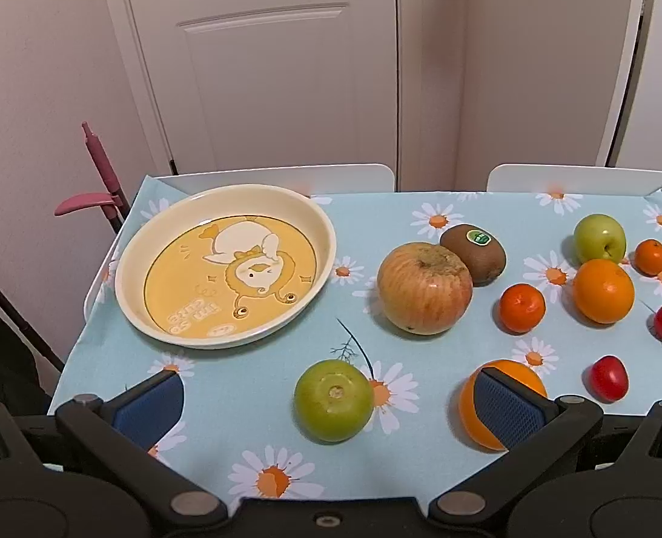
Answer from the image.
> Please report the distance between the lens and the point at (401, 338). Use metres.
0.36 metres.
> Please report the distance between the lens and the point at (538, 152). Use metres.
0.74 metres.
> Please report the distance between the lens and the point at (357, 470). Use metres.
0.28 metres.
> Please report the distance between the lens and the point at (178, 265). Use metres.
0.42 metres.
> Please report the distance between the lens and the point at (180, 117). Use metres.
1.35 metres.
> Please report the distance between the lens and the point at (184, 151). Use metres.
1.45 metres.
